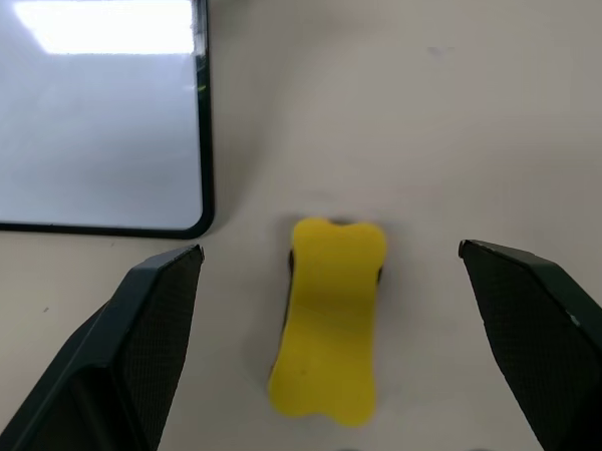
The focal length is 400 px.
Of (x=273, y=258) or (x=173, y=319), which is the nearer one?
(x=173, y=319)

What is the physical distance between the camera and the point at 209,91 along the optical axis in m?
0.140

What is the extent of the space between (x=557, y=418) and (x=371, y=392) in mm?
75

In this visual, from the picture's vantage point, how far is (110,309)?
6.6cm

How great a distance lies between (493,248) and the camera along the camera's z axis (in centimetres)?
9.3

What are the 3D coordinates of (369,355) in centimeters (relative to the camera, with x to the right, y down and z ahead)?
(2.4, 4.6, 13.9)

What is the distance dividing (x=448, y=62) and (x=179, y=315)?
140mm

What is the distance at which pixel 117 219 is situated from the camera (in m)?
0.148

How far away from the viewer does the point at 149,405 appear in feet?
0.223

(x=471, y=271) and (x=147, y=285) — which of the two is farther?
(x=471, y=271)

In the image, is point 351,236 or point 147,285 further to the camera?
point 351,236

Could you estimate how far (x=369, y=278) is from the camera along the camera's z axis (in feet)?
0.470

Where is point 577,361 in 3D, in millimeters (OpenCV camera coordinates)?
(44, 22, 64)

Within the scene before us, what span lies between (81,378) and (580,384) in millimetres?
77

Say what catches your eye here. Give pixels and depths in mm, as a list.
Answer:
- eraser (329, 319): 142 mm

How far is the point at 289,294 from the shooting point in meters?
0.152

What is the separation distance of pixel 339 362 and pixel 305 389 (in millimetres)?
15

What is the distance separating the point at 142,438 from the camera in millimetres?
66
